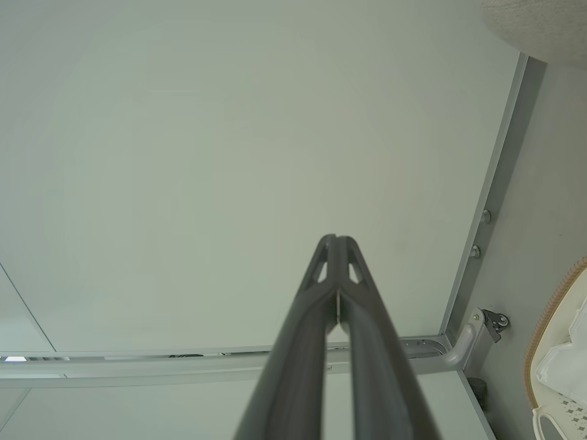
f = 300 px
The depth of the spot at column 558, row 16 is 18 cm.
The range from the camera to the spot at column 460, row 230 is 70 cm.
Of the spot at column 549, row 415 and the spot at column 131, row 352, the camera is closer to the spot at column 549, row 415.
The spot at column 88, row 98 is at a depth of 58 cm.
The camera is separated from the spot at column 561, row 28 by 19 cm.
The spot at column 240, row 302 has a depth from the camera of 82 cm.
